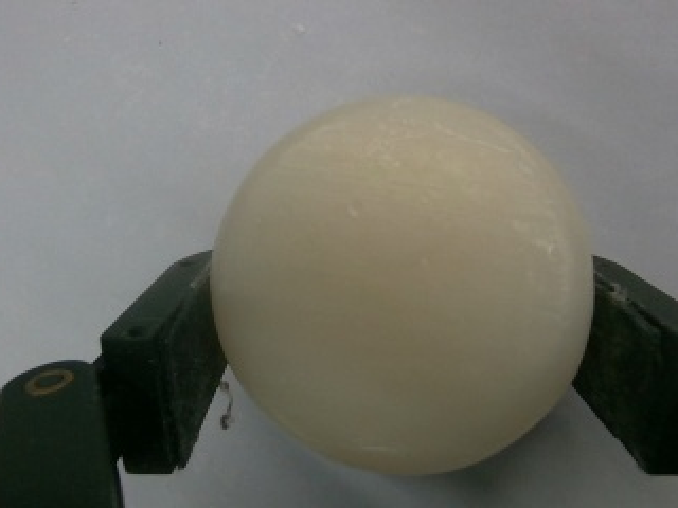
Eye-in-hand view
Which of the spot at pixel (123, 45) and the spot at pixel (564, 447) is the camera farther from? The spot at pixel (123, 45) lies farther out.
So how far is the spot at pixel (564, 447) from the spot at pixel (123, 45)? Straight line: 14.2 centimetres.
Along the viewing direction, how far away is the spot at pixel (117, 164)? About 11.7 centimetres from the camera.
